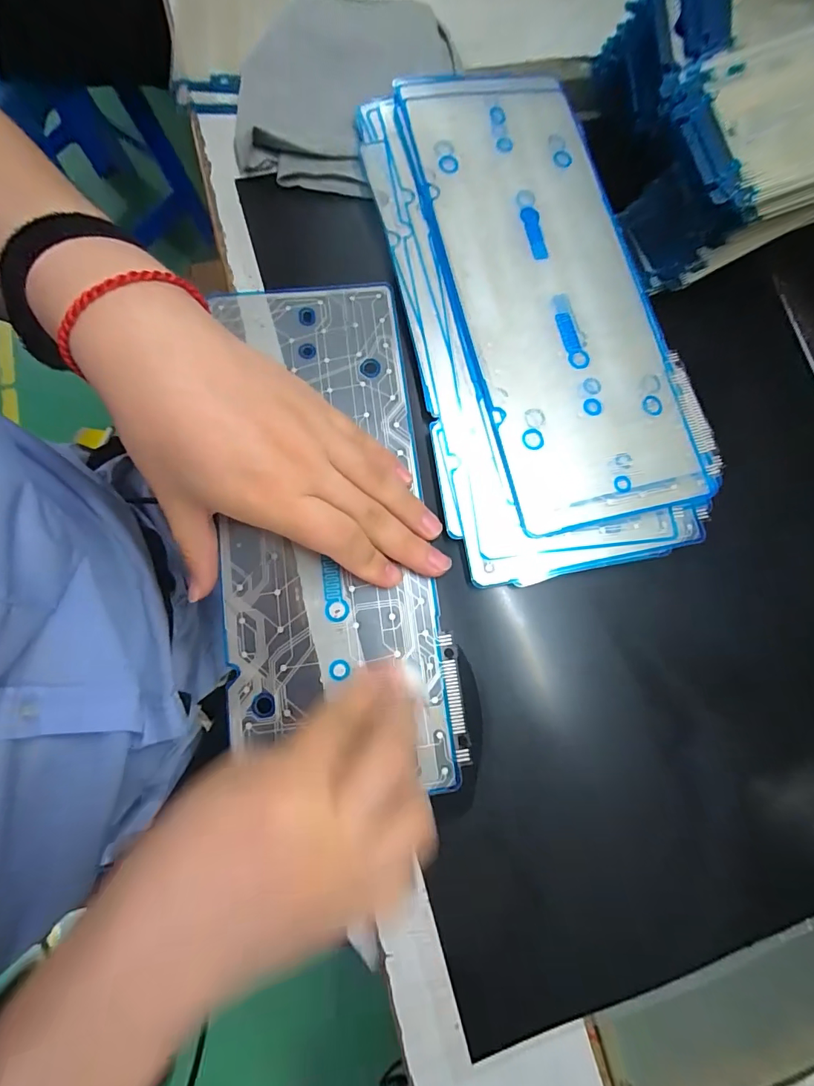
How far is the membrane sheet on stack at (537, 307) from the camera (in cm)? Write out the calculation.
Endpoints: (476, 78), (624, 516)
True size ≈ 26.9 cm
Size in the image = √((624 − 476)² + (516 − 78)²) = 462 px
Focal length ≈ 450 px
Distance = focal length × true size ÷ size in the image = 450 × 26.9 ÷ 462 = 26.2 cm
